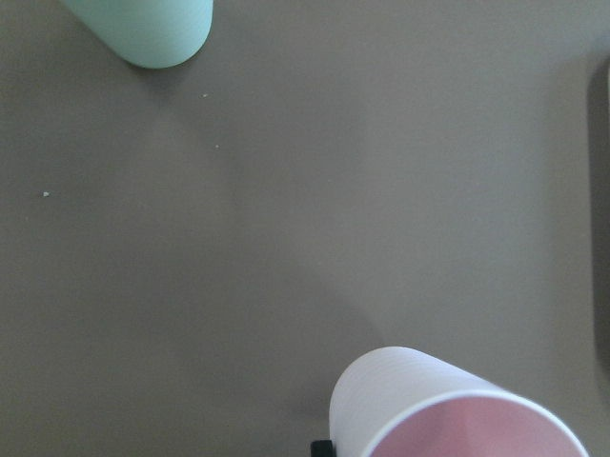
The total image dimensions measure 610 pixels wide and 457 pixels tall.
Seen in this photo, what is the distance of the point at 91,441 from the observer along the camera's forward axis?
21.4cm

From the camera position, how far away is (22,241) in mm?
218

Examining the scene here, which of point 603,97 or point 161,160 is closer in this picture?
point 161,160

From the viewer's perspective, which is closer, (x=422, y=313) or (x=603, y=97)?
(x=422, y=313)

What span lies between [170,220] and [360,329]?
114 millimetres

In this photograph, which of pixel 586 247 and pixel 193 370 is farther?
pixel 586 247

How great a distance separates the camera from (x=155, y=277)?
0.22m

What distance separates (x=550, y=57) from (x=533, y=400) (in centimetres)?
19.4

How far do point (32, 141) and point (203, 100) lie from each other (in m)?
0.09

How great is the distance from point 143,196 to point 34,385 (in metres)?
0.10

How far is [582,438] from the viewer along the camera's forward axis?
0.24 meters

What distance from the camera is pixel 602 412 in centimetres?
24.2

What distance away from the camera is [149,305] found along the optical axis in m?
0.22

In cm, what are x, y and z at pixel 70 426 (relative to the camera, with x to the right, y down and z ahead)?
(-11.4, 9.4, 21.3)

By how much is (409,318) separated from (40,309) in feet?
0.61

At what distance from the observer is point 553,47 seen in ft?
0.84

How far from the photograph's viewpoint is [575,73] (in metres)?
0.26

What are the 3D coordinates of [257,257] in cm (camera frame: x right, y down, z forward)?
(-2.5, 1.4, 23.0)

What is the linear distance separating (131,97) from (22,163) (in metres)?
0.06

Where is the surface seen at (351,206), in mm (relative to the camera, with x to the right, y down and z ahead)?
(24, -13, 237)

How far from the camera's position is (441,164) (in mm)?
244
